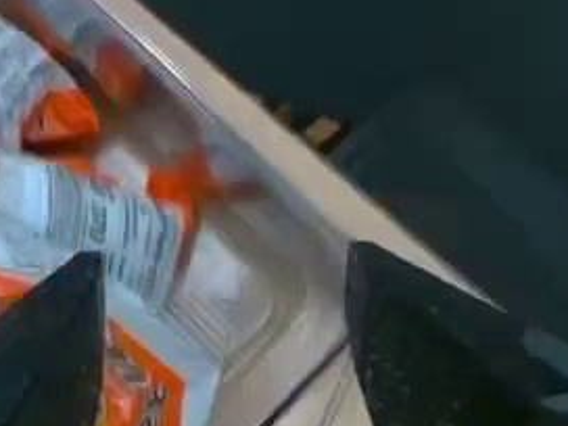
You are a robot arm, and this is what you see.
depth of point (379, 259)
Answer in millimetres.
Estimated at 105 millimetres.
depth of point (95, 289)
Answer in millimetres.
Estimated at 89 millimetres.
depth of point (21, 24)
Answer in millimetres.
Estimated at 251 millimetres.
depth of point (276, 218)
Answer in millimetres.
Estimated at 246 millimetres.
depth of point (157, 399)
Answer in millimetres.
Estimated at 172 millimetres.
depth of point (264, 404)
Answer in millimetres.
Estimated at 242 millimetres.
